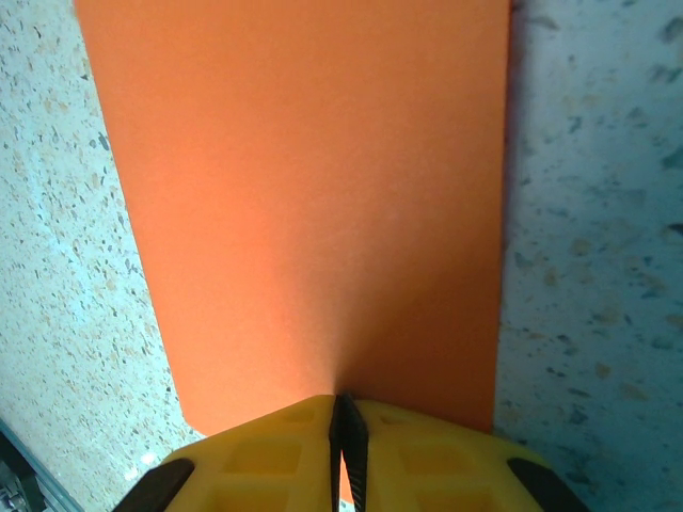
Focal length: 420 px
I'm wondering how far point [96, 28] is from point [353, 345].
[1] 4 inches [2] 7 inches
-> [1]
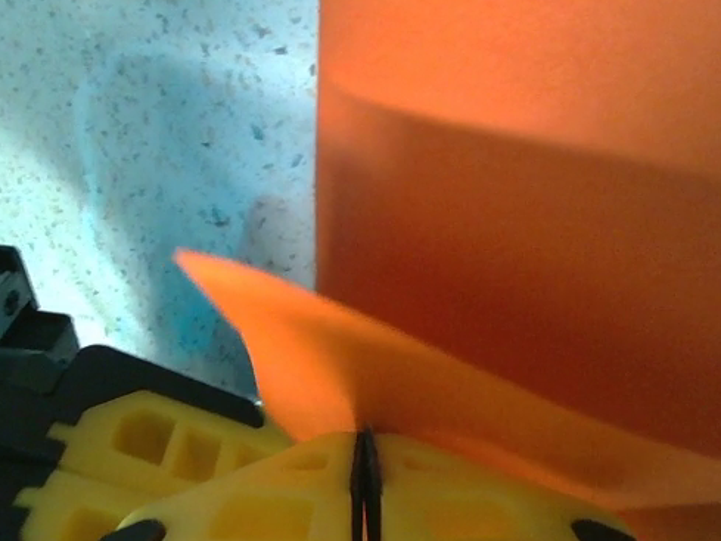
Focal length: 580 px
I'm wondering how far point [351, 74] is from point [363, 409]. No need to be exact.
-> 2 inches.
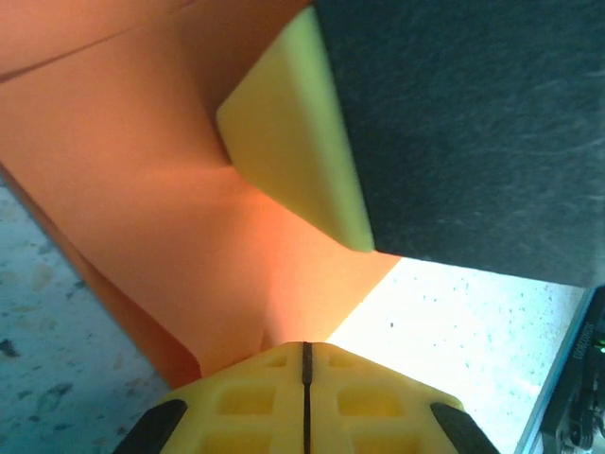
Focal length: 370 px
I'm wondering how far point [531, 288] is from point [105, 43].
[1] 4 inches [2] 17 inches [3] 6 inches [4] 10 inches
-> [4]
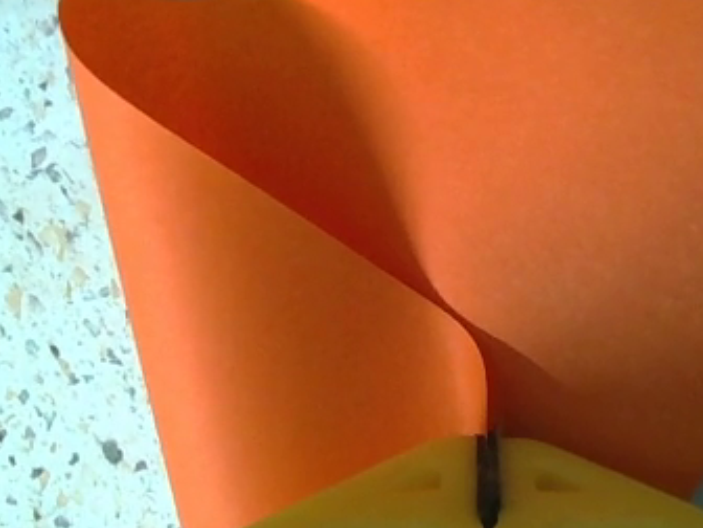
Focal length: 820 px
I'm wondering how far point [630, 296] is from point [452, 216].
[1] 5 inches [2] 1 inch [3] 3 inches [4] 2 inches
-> [2]
